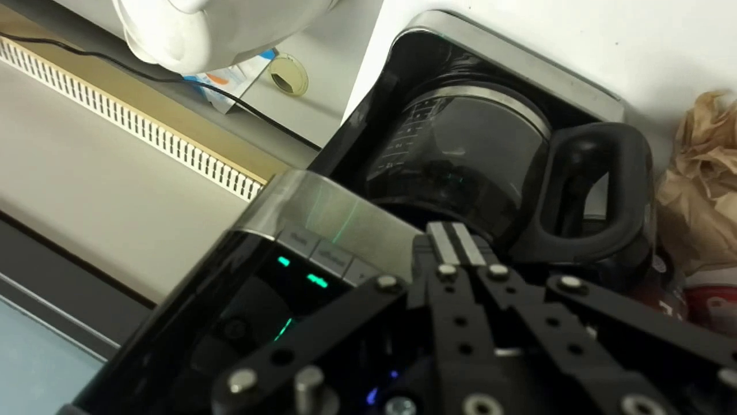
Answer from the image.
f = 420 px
Do you see a coffee maker anywhere? -> yes
So how far away from us is the surface at (445, 130) in this picture, in centimeters? -> From the lens, the surface at (445, 130) is about 29.6 cm away.
